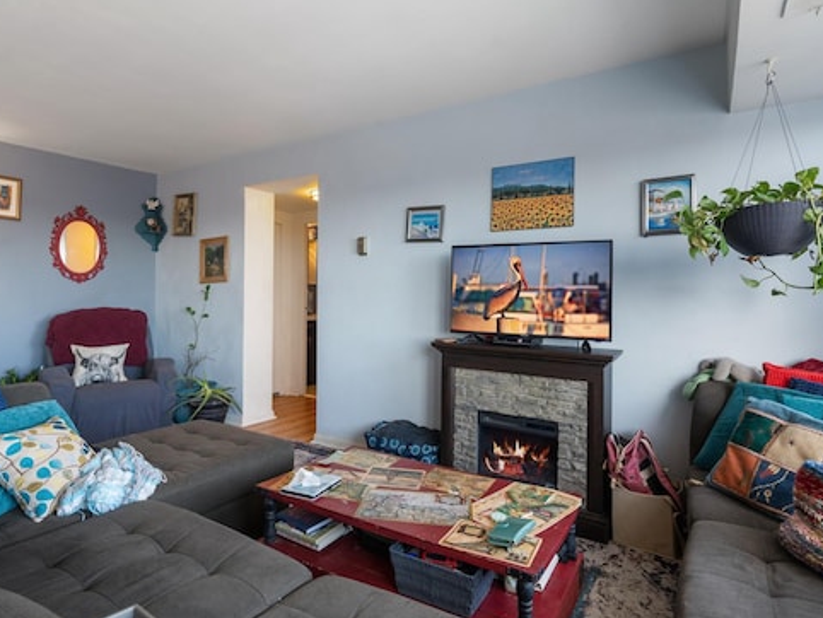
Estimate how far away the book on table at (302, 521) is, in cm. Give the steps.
Edge pixels: (279, 512), (323, 526)
Real size ≈ 18.8 cm
Size in the image = √((323 - 279)² + (526 - 512)²) = 46 px
Focal length ≈ 480 px
Depth = focal length · real size / size in the image = 480 · 18.8 / 46 = 196.2 cm
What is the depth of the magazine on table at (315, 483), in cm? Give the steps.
Edge pixels: (282, 490), (341, 478)
Real size ≈ 24.8 cm
Size in the image = √((341 - 282)² + (490 - 478)²) = 60 px
Depth = focal length · real size / size in the image = 480 · 24.8 / 60 = 198.4 cm
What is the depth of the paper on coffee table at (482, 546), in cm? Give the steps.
Edge pixels: (447, 531), (537, 554)
Real size ≈ 29.5 cm
Size in the image = √((537 - 447)² + (554 - 531)²) = 93 px
Depth = focal length · real size / size in the image = 480 · 29.5 / 93 = 152.3 cm
